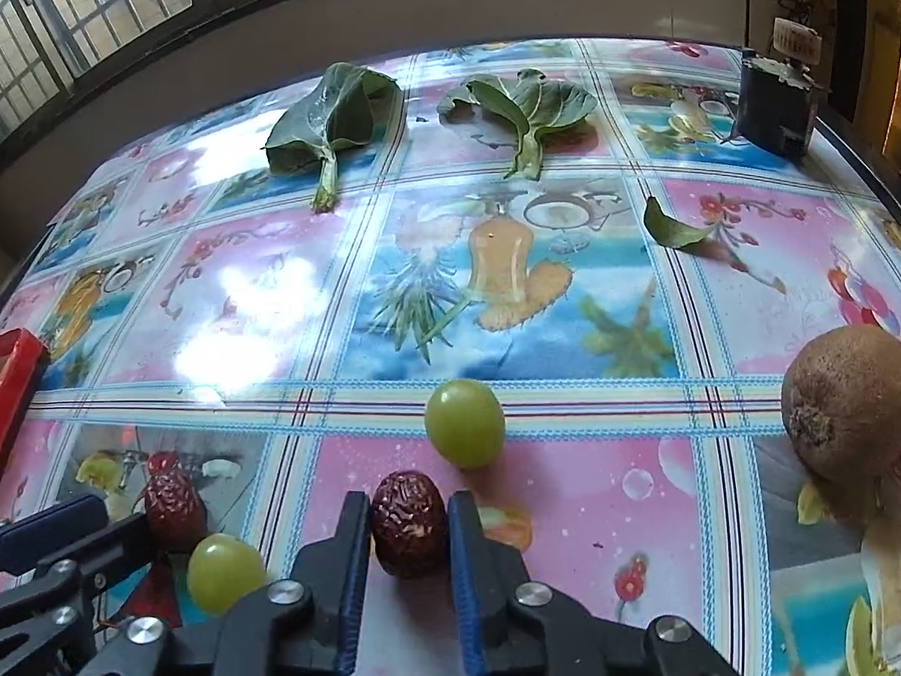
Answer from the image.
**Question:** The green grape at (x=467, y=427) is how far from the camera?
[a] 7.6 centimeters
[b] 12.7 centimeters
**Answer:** b

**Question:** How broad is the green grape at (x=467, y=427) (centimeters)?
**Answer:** 2.3 centimeters.

